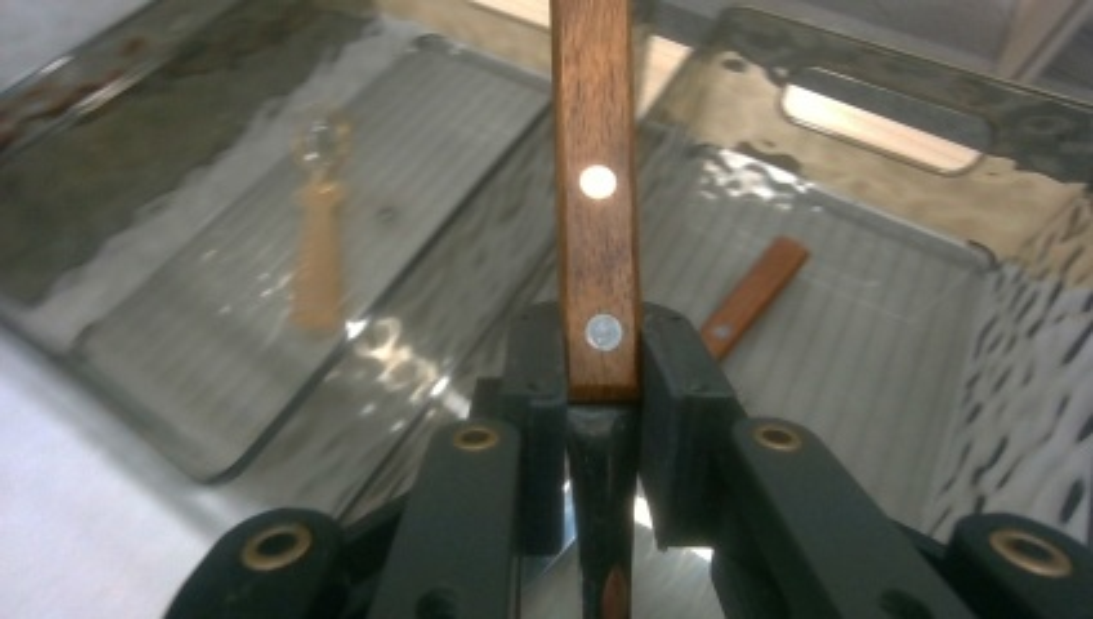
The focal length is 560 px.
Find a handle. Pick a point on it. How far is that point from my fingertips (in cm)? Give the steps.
Where the fingertips would meet: at (590, 342), depth ≈ 11.2 cm
Handle: at (604, 217), depth ≈ 8.0 cm
Forward = object depth − fingertip depth = 8.0 − 11.2 = -3.2 cm
Right of the fingertips ≈ 0.0 cm
Down from the fingertips ≈ -2.0 cm
Total distance = √(forward² + right² + down²) = √((-3.2)² + 0.0² + (-2.0)²) = 3.8 cm
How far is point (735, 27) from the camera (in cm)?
24.2
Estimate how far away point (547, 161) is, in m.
0.224
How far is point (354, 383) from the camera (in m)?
0.169
